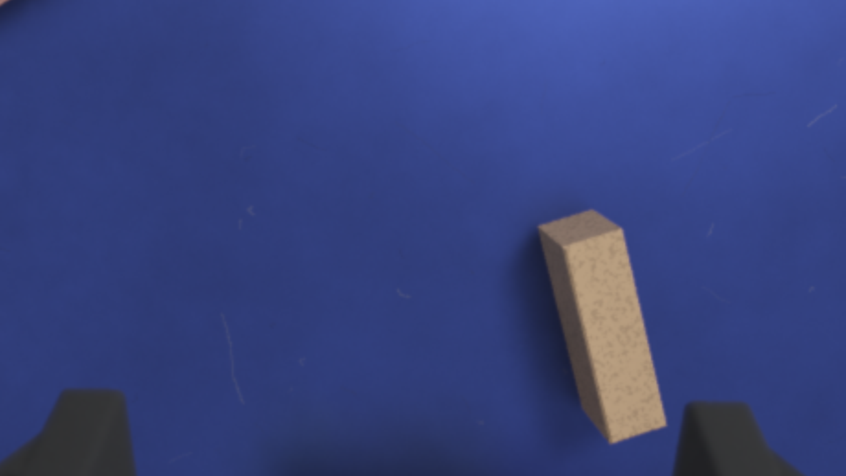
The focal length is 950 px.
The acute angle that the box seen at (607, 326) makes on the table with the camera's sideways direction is 75°.
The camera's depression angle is 72°.
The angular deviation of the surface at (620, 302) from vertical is 90°.
